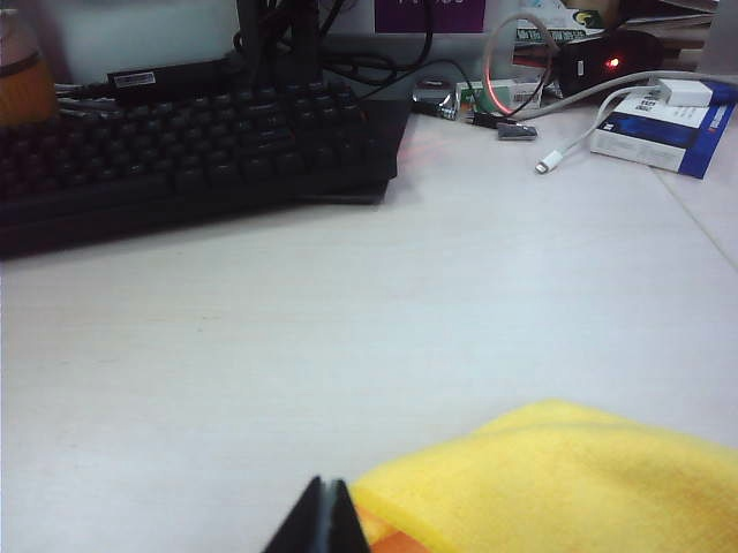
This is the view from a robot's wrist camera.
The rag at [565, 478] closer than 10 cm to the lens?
Nope
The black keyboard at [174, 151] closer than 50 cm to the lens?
Yep
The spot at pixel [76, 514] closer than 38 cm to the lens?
Yep
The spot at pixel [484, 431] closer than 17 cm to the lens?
Nope
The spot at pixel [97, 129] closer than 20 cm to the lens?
Nope
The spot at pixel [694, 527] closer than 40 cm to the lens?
Yep
